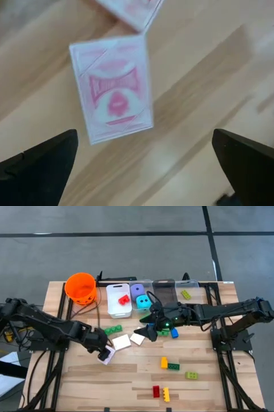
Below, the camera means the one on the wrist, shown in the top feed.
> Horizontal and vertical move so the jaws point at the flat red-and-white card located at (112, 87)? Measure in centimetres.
Approximately 2.7 cm to the left and 1.3 cm up.
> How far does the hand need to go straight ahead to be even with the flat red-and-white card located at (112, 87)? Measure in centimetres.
Around 6.4 cm forward.
